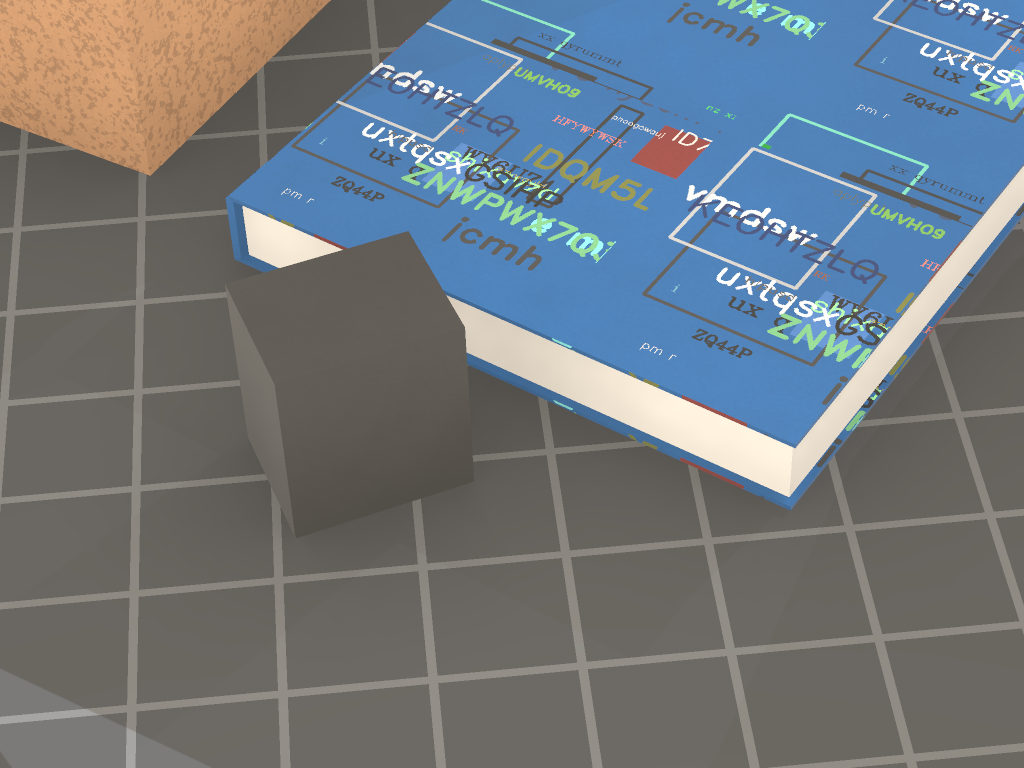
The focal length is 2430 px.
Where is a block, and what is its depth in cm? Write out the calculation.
Position in the image: (353, 382)
Endpoints: (320, 256), (392, 507)
Apparent span = √((392 - 320)² + (507 - 256)²) = 261 px
Physical span ≈ 5.0 cm
Distance = focal length × physical span / apparent span = 2430 × 5.0 / 261 = 46.6 cm
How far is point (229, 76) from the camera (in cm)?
55.1
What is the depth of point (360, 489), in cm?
45.5
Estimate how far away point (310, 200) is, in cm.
50.0
